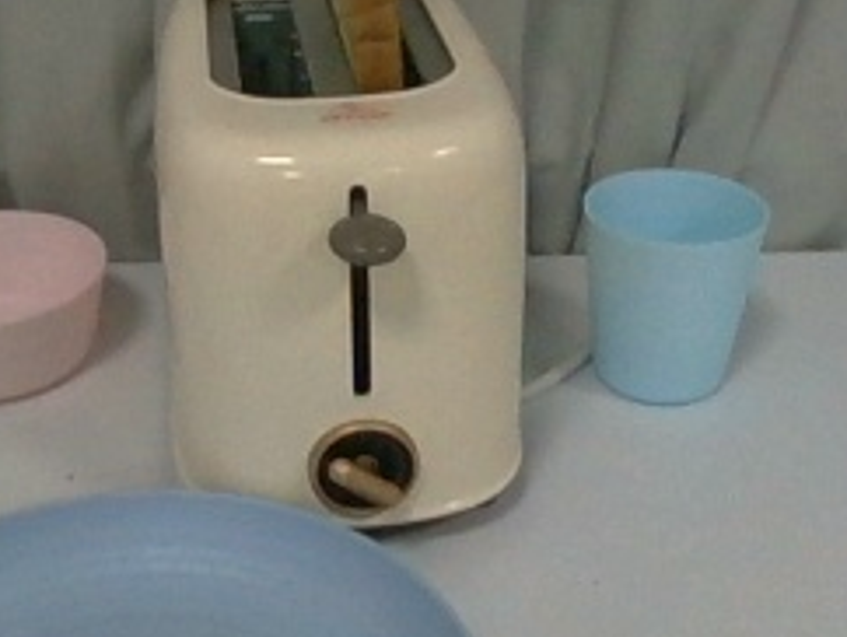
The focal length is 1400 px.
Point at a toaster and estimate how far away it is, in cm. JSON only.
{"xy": [341, 222], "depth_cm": 44.4}
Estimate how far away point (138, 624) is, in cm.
48.1
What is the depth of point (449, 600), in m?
0.50
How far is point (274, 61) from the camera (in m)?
0.54
